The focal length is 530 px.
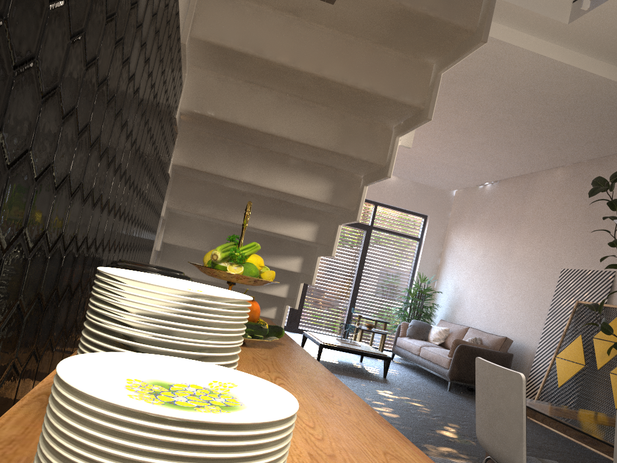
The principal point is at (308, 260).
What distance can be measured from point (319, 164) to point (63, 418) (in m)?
2.14

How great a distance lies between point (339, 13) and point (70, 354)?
4.44 feet

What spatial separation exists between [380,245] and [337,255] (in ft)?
3.09

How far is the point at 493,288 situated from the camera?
8905 millimetres

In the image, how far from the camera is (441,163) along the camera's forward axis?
8.75m

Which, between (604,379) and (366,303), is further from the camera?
(366,303)

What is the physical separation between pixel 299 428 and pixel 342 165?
170 centimetres

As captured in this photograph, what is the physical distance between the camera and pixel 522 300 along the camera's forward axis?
318 inches

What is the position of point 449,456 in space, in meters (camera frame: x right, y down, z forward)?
(1.11, 1.53, 4.19)

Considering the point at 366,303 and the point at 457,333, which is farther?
the point at 366,303

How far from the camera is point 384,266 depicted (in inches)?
431

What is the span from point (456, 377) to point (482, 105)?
369cm

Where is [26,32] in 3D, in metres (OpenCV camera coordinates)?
(-0.23, -0.18, 0.43)

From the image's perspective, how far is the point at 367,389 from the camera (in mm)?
6231

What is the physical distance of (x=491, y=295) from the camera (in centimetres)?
892

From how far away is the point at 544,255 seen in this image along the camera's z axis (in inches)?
308

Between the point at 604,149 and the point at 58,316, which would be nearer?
the point at 58,316

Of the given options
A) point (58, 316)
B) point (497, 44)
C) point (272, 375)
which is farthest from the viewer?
point (497, 44)

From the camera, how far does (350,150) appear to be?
2189mm

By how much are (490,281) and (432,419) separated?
4.27 meters

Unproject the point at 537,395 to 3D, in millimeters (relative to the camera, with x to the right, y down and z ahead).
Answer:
(2906, 1701, 6763)

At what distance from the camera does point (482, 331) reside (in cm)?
857

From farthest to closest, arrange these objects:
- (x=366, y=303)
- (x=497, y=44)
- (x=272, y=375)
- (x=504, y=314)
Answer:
(x=366, y=303) → (x=504, y=314) → (x=497, y=44) → (x=272, y=375)
